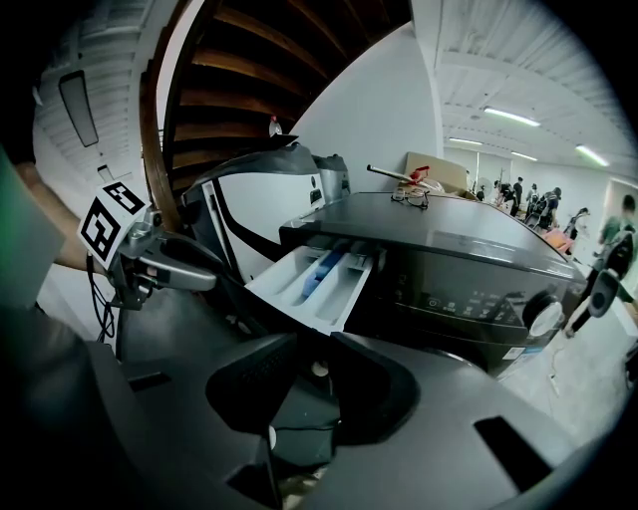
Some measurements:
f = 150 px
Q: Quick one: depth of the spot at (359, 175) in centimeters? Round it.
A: About 141 centimetres.
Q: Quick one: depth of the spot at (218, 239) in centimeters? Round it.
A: About 59 centimetres.
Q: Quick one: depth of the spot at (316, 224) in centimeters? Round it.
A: About 27 centimetres.
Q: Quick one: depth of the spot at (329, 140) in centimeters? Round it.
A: About 132 centimetres.
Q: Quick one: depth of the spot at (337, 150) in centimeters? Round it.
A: About 135 centimetres.
